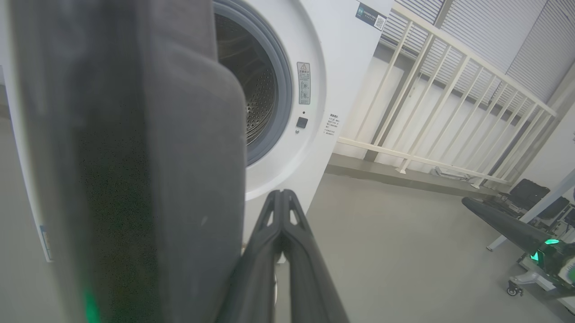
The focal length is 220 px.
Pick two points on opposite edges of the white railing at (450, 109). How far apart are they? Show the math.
Actual size ≈ 83.5 cm
Opposite edges: (424, 163), (477, 55)
Size in the image = √((477 - 424)² + (163 - 55)²) = 120 px
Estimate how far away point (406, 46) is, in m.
1.333
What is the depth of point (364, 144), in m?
1.675
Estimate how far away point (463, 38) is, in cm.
144.5
